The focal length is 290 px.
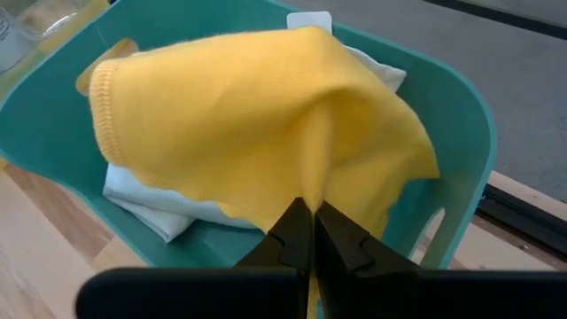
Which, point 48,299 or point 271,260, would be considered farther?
point 48,299

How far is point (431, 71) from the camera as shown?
159mm

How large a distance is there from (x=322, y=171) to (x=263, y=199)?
0.098 feet

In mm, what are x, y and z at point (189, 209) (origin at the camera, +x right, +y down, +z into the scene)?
(-74, 37, 225)

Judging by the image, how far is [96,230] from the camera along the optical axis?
0.907 ft

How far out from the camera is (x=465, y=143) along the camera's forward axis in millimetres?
151

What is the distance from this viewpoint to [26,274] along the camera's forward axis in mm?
267

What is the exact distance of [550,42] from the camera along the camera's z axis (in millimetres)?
1333

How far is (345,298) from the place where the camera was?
0.065 metres

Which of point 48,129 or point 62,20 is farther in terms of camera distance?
point 62,20

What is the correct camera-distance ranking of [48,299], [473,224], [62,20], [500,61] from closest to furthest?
[473,224], [48,299], [62,20], [500,61]

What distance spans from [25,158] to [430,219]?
257mm

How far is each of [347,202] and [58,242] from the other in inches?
11.63

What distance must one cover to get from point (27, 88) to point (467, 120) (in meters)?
0.281

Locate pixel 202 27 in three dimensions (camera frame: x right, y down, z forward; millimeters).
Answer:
(-72, -118, 251)

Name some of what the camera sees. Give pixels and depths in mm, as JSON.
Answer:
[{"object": "yellow cloth", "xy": [257, 115], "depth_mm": 103}]

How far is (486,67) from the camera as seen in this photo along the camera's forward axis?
132.2 cm

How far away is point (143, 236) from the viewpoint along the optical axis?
0.203m
